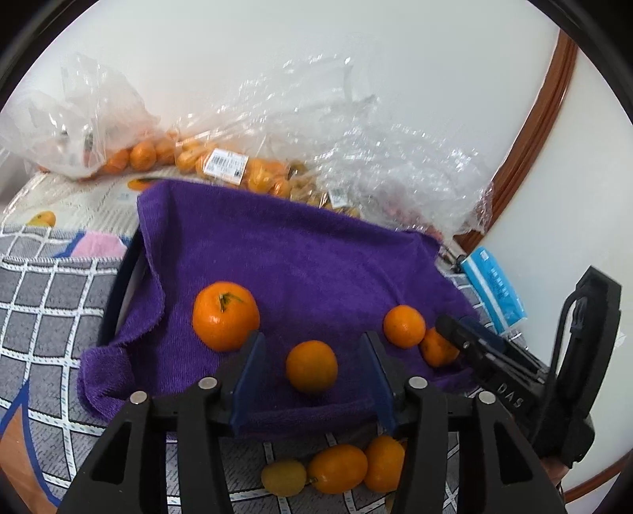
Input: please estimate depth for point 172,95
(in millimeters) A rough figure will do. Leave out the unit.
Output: 249
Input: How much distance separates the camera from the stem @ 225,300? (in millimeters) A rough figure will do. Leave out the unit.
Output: 130
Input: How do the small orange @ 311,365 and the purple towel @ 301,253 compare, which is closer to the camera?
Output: small orange
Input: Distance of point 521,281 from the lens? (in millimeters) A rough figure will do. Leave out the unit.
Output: 457
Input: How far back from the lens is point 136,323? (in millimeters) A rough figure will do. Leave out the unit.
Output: 113
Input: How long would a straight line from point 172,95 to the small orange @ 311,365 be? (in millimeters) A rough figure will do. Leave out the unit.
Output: 406
